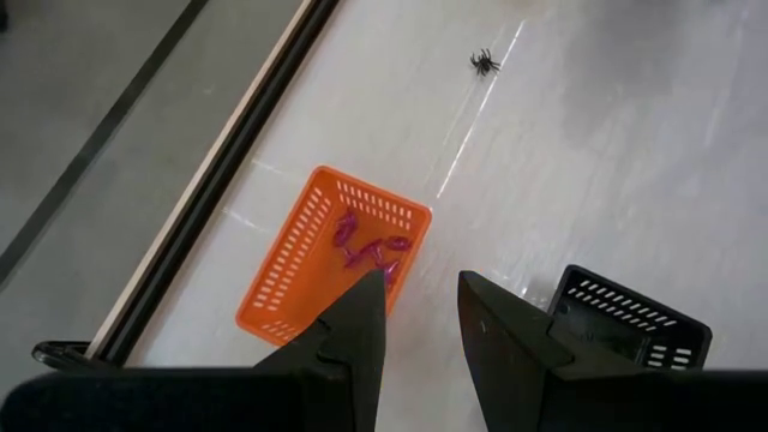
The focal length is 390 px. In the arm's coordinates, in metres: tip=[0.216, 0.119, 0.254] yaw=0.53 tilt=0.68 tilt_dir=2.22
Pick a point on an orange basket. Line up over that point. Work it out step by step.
Orange basket: at (303, 280)
Where the gripper would land: (427, 333)
Error right in the image ~ -0.117 m
Error up in the image ~ 0.049 m
Image right, in the arm's axes = (cos(yaw), sin(yaw)) = (cos(0.53), sin(0.53)) = (0.863, 0.506)
Image up, in the arm's axes = (-sin(yaw), cos(yaw)) = (-0.506, 0.863)
Move = error right * image right + error up * image up = -0.117 * (0.863, 0.506) + 0.049 * (-0.506, 0.863) = (-0.126, -0.017) m
New position = tip + move = (0.216, 0.119) + (-0.126, -0.017) = (0.090, 0.102) m
Length of the move = sqrt((-0.126)**2 + (-0.017)**2) = 0.127 m
Lined up already (within 0.02 m)? 0.127 >= 0.02, so no
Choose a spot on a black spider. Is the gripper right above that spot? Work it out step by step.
Black spider: at (484, 64)
Where the gripper would land: (427, 333)
Error right in the image ~ 0.073 m
Error up in the image ~ 0.283 m
Image right, in the arm's axes = (cos(yaw), sin(yaw)) = (cos(0.53), sin(0.53)) = (0.863, 0.506)
Image up, in the arm's axes = (-sin(yaw), cos(yaw)) = (-0.506, 0.863)
Move = error right * image right + error up * image up = 0.073 * (0.863, 0.506) + 0.283 * (-0.506, 0.863) = (-0.080, 0.281) m
New position = tip + move = (0.216, 0.119) + (-0.080, 0.281) = (0.136, 0.400) m
Length of the move = sqrt((-0.080)**2 + 0.281**2) = 0.292 m
Lined up (within 0.02 m)? 0.292 >= 0.02, so no
